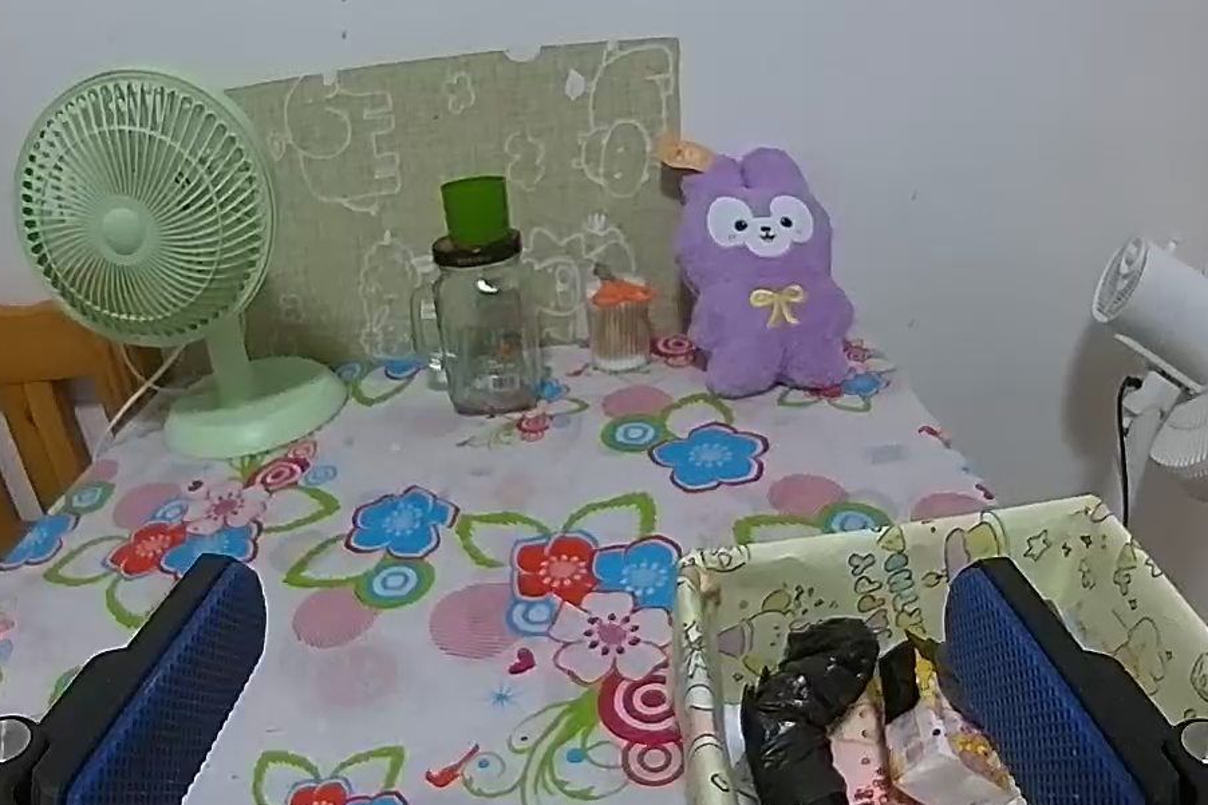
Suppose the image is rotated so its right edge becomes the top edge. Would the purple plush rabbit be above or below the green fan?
Above
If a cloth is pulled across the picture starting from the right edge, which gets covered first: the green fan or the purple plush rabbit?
The purple plush rabbit
